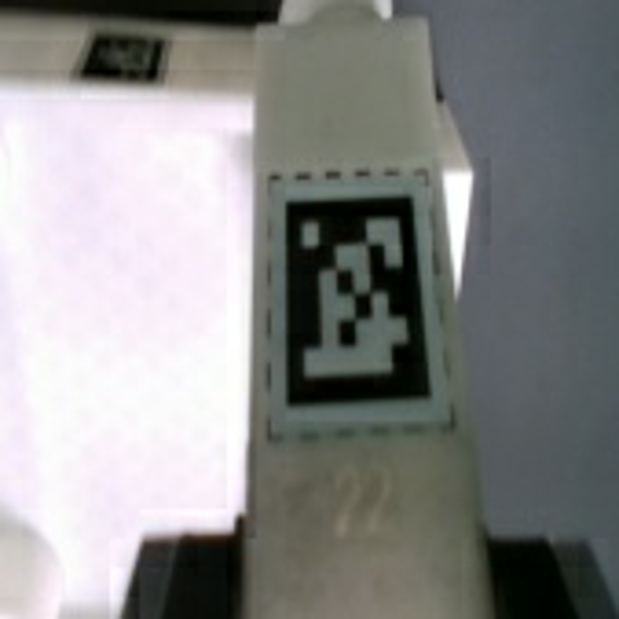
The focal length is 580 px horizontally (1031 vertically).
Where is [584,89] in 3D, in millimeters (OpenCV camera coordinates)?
(95, -43, 197)

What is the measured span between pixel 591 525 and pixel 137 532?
0.668 feet

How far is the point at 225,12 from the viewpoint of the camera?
179 millimetres

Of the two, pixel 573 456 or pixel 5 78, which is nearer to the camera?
pixel 5 78

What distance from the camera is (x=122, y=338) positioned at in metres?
0.214

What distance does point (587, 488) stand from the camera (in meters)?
0.261

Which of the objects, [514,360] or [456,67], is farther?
[514,360]

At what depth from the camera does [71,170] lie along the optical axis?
0.190 m

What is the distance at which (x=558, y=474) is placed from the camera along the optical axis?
25.7cm

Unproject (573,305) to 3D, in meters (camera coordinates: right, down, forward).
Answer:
(0.104, -0.001, 0.227)

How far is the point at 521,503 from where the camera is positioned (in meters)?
0.261

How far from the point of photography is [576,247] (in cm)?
21.8

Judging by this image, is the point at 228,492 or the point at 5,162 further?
the point at 228,492

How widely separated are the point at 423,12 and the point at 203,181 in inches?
3.11

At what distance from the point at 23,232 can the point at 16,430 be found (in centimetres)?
5.0

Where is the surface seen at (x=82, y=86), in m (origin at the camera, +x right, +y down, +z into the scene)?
(-0.060, -0.034, 0.155)

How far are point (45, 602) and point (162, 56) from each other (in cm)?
13.7

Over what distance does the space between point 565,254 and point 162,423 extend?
15.9 cm

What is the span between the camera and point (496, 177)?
0.206 meters

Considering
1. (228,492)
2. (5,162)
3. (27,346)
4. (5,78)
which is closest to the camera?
(5,78)

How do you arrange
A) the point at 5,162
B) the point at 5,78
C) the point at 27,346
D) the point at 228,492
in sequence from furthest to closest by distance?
the point at 228,492 > the point at 27,346 > the point at 5,162 > the point at 5,78

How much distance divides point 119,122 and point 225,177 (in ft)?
0.148

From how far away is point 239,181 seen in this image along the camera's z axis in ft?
0.646
